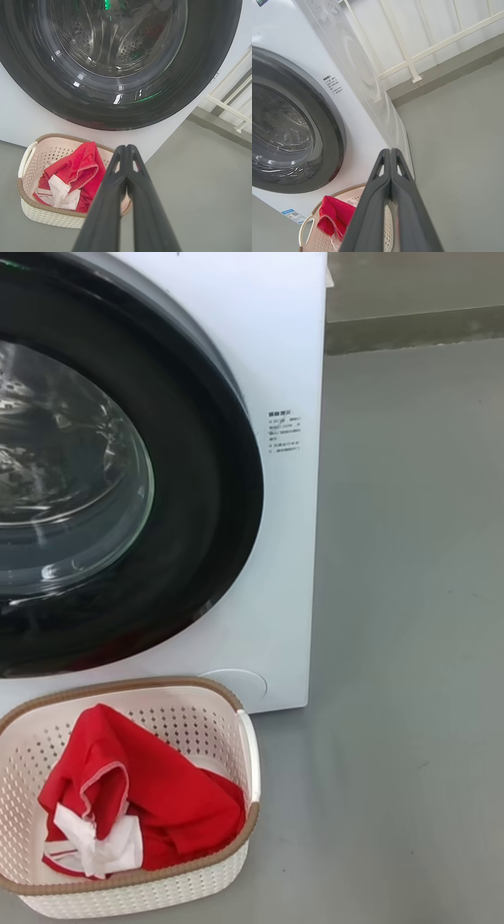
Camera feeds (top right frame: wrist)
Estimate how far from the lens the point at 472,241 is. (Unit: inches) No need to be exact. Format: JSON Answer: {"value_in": 16}
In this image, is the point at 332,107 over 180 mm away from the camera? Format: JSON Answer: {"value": true}
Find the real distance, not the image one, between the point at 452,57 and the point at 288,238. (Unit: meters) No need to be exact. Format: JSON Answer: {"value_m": 1.60}
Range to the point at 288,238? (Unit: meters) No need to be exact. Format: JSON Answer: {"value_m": 0.79}
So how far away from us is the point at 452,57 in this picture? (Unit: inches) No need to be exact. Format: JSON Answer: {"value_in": 54}
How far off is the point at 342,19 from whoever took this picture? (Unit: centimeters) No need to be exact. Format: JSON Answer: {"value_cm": 65}
